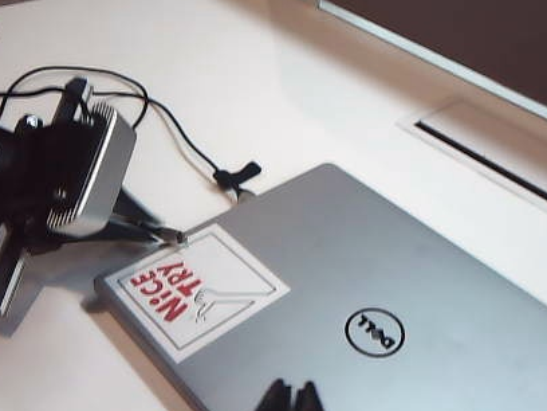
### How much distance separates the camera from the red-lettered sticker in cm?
~41.7 cm

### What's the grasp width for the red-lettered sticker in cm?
~9.0 cm

